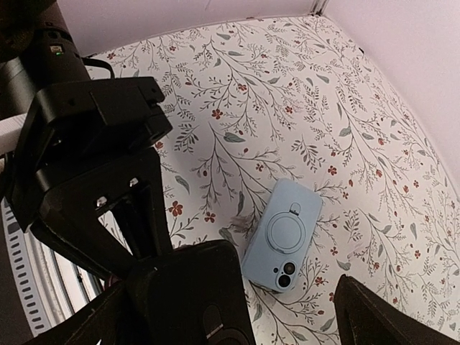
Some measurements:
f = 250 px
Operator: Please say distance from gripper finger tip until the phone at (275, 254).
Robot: Approximately 22.0 centimetres.
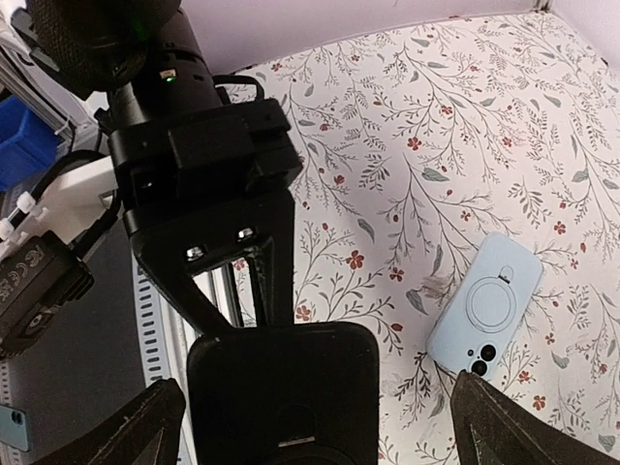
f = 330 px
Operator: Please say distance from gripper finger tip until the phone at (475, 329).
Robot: Approximately 25.1 centimetres.
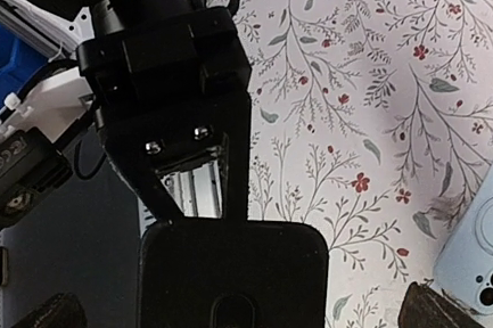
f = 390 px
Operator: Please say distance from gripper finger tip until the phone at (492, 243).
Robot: Approximately 29.7 centimetres.
